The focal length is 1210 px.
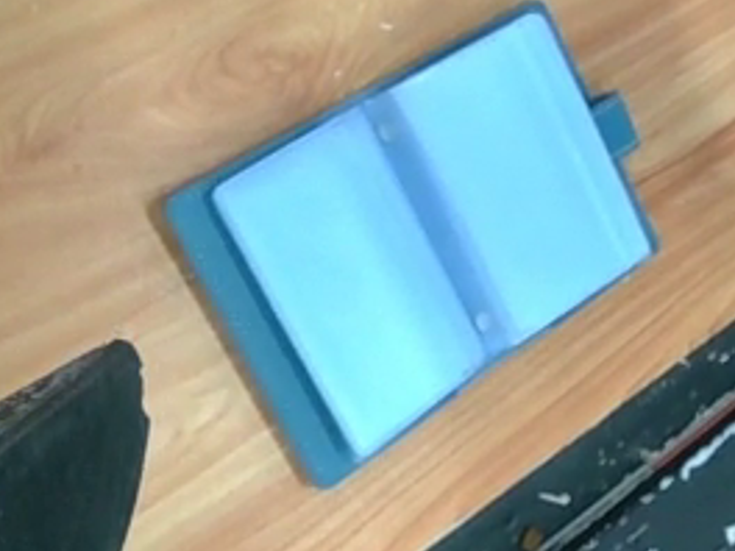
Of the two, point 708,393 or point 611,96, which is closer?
point 611,96

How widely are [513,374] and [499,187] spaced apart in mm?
67

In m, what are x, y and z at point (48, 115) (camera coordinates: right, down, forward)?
(-0.091, -0.047, 0.359)

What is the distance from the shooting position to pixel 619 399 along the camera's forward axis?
44.0cm

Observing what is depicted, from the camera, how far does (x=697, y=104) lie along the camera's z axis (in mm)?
460

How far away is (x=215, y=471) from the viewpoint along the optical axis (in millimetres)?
377

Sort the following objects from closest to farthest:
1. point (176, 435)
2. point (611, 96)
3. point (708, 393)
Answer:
point (176, 435) < point (611, 96) < point (708, 393)

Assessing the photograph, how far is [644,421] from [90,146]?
0.738ft

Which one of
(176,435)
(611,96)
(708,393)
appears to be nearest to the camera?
(176,435)

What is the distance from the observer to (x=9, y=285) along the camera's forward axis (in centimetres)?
35.4

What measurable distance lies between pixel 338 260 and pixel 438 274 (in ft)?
0.122

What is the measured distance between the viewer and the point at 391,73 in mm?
399

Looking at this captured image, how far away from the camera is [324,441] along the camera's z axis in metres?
0.383

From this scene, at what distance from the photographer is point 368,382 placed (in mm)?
385

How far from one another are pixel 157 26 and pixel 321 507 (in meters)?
0.159

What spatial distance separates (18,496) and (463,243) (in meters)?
0.297

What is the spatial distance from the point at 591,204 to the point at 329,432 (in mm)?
120

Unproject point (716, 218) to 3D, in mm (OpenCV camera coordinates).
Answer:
(138, -22, 463)

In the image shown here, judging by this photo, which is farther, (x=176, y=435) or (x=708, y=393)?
(x=708, y=393)

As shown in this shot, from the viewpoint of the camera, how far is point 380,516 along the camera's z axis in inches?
15.72

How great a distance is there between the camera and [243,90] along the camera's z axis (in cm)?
38.4

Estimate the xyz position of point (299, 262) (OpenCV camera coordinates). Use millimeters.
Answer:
(-20, -4, 376)
